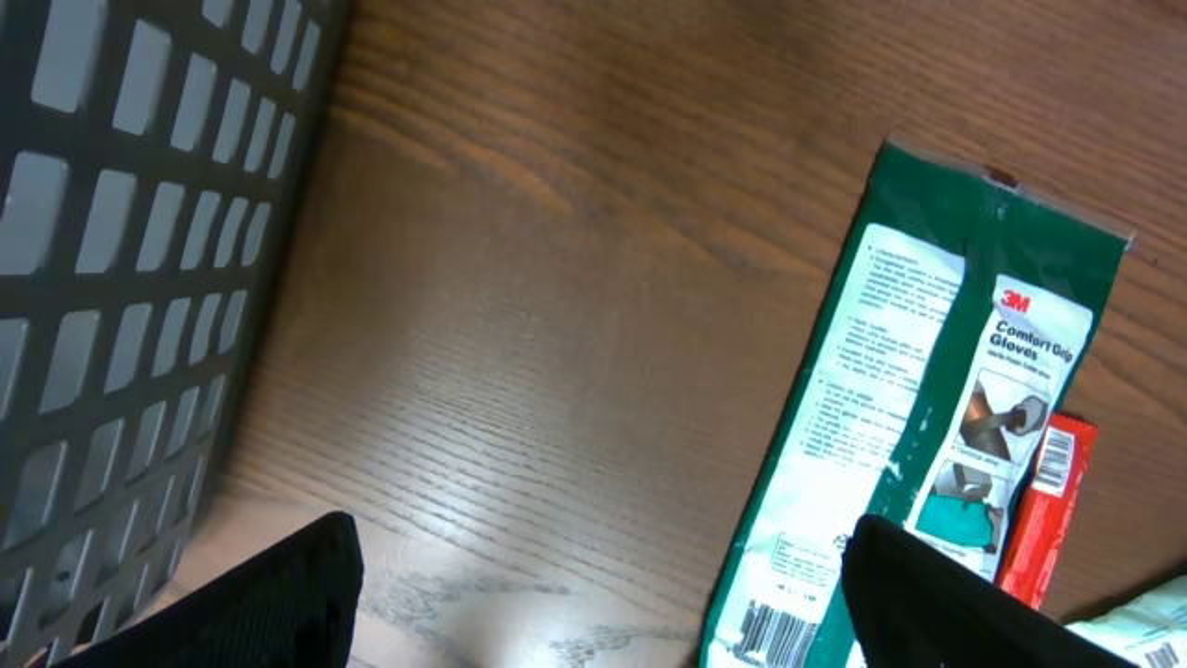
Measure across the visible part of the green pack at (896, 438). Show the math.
Real size ~ 12.1 cm
Endpoints: (788, 398), (1017, 484)
Size in the image = sqrt((1017 - 788)**2 + (484 - 398)**2) = 245 px
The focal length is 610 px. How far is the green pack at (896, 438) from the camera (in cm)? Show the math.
Distance from the camera = focal length * real size / size in the image = 610 * 12.1 / 245 = 30.1 cm
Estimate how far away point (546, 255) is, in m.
0.29
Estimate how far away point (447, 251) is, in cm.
29.1
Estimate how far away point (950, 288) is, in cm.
29.0
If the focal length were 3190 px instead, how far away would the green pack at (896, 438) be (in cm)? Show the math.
Distance from the camera = focal length * real size / size in the image = 3190 * 12.1 / 245 = 157.5 cm
